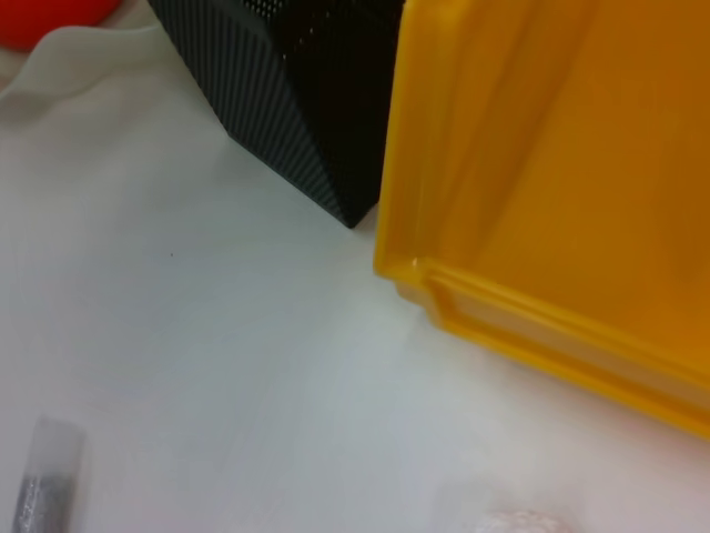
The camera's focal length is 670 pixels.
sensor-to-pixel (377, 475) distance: 218 millimetres
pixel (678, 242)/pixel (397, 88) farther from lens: pixel (678, 242)
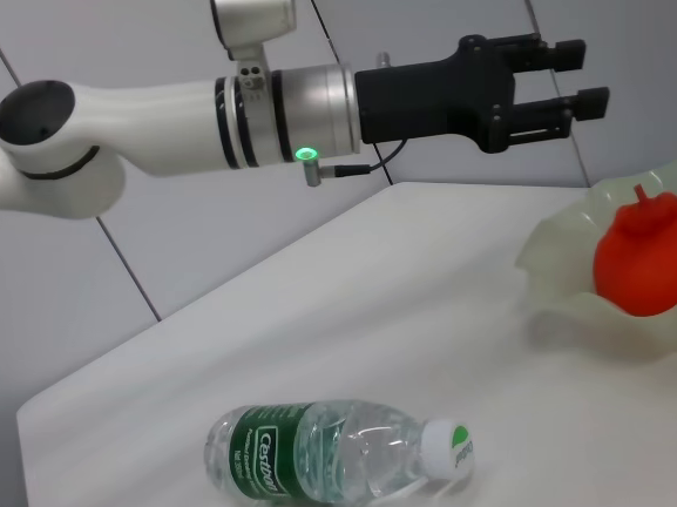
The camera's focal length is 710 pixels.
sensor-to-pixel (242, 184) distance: 989 millimetres
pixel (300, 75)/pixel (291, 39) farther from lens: pixel (291, 39)
